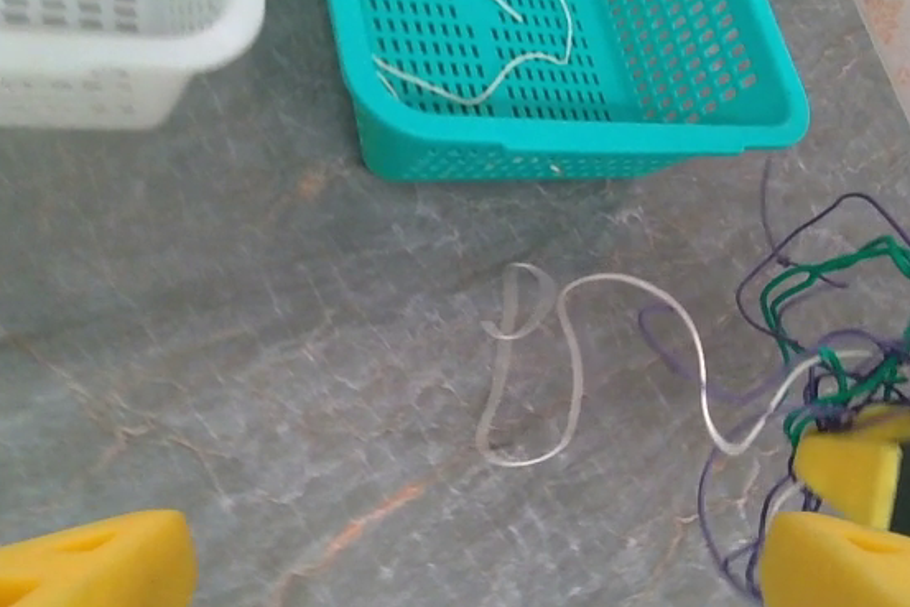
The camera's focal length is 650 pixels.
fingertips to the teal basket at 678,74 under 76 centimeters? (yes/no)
yes
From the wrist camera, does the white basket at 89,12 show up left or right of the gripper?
left
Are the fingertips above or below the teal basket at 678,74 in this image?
below
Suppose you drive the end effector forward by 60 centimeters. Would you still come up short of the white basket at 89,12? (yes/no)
no
